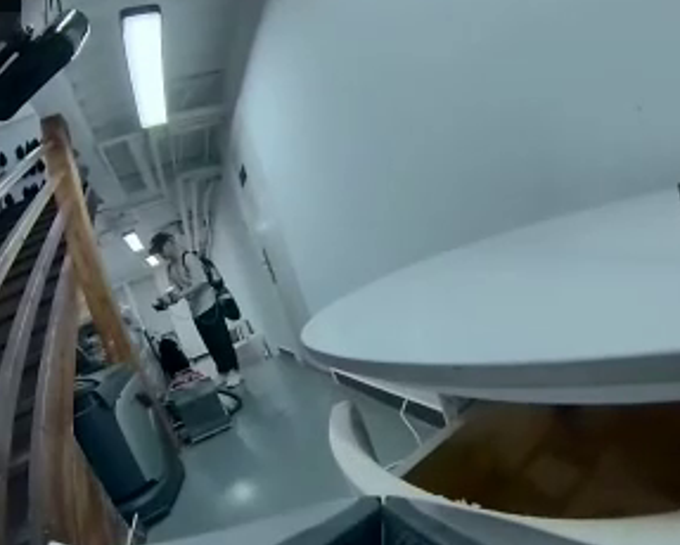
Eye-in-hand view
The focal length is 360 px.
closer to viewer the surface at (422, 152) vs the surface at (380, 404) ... the surface at (422, 152)
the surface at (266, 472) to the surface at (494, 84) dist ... 1.9 m
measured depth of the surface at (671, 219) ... 0.2 m
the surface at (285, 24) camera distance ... 1.6 m
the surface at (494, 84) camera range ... 0.7 m
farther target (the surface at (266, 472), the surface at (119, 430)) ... the surface at (266, 472)
